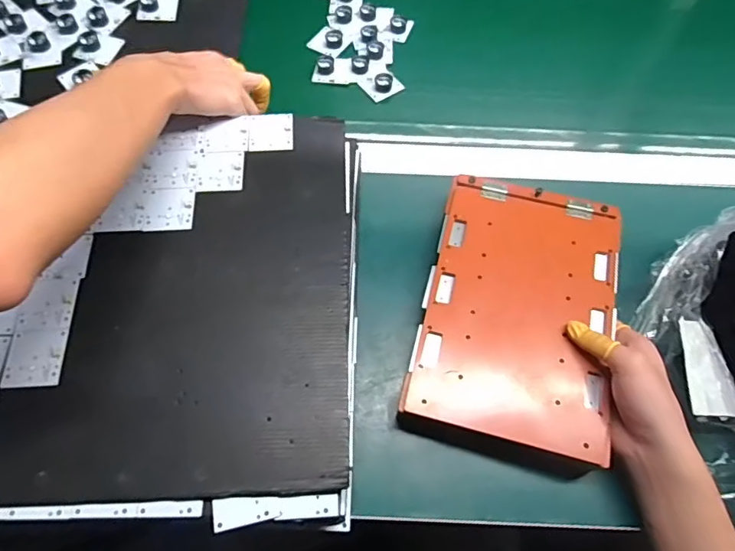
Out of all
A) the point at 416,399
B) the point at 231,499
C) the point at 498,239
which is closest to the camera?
the point at 231,499

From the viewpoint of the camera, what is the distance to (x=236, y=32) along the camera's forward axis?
0.640m

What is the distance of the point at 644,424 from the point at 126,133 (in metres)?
0.438

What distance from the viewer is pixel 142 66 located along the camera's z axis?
1.338ft

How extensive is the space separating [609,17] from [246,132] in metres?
0.848

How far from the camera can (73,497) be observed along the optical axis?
0.360 m

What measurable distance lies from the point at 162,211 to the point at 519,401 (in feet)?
1.182

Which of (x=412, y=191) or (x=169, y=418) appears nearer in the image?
(x=169, y=418)

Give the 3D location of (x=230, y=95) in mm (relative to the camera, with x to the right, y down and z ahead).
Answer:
(-137, -181, 492)

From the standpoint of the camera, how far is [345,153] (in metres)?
0.503

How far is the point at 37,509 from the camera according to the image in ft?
1.178

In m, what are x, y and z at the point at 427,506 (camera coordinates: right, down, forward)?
(0.049, 0.190, 0.401)

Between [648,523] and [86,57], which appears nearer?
[648,523]

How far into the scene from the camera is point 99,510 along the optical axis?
0.359 meters

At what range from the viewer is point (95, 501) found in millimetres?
360

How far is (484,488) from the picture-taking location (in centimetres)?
40.8

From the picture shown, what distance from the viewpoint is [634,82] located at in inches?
42.10

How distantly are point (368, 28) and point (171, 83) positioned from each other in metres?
0.312

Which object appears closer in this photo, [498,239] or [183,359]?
[183,359]

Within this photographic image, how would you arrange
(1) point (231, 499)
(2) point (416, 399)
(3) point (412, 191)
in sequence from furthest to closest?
(3) point (412, 191)
(2) point (416, 399)
(1) point (231, 499)

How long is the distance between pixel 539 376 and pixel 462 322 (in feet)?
0.252

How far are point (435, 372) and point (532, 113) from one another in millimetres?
953

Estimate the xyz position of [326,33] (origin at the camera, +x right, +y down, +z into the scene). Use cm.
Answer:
(-5.3, -31.4, 63.4)
